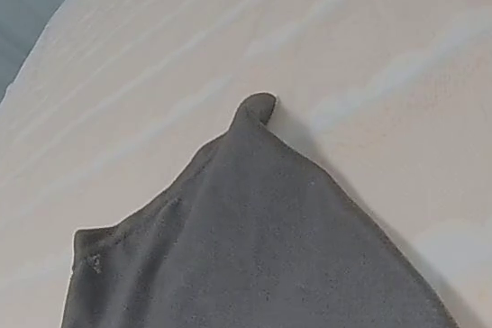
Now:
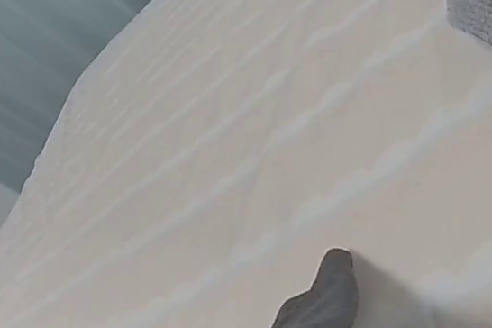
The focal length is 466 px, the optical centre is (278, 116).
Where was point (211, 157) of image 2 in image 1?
[176, 75]
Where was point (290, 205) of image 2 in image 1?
hidden
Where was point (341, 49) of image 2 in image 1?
out of view
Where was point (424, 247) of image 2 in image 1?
[433, 185]
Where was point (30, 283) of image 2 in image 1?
out of view
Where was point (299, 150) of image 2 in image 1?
[277, 65]
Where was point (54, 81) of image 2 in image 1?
[37, 11]
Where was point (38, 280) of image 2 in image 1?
out of view
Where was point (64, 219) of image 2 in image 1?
[21, 145]
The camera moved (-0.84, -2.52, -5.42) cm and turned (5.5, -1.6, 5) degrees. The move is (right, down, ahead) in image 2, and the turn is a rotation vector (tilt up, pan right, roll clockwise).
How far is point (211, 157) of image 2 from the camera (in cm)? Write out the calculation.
Match in image 1: (176, 75)
Lens distortion: small
With the camera's turn undone = (176, 75) rotated by (-5.5, 1.6, -5) degrees = (189, 128)
Disparity in y = 128 - 157 = -29 px
Pixels from centre = 128 - 116 = 12 px
Depth = (focal length * move down - pixels from centre * move ahead) / disparity = (466 * (-2.52) - 12 * (-5.42)) / (-29) = (-1174.32 - (-65.04)) / (-29) = -1109.28 / (-29) = 38.3 cm
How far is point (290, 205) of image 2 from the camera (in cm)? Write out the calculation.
Match in image 1: hidden, so can't triangulate
Depth ~ 26.6 cm
